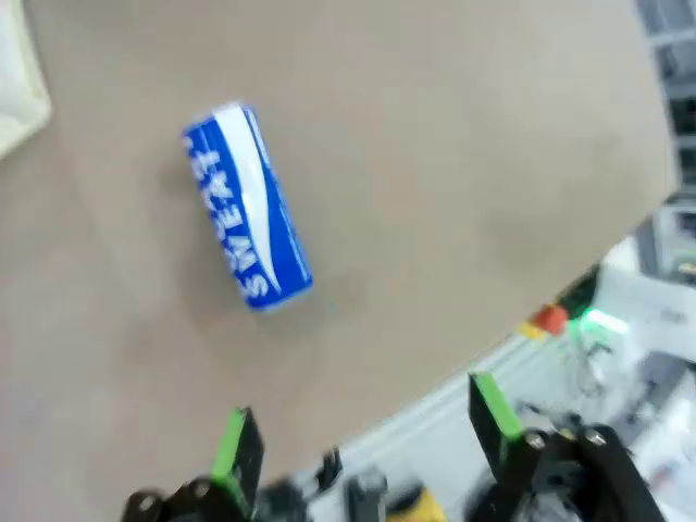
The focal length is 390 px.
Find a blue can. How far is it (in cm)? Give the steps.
Location: (231, 162)
Edge pixels: (211, 220), (282, 194)
Size in the image = sqrt((282 - 211)^2 + (220 - 194)^2) = 76 px
Real size ≈ 4.9 cm
Depth = focal length * real size / size in the image = 390 * 4.9 / 76 = 25.1 cm
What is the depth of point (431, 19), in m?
0.311
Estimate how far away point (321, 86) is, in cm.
28.4
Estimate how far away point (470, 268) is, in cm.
36.4
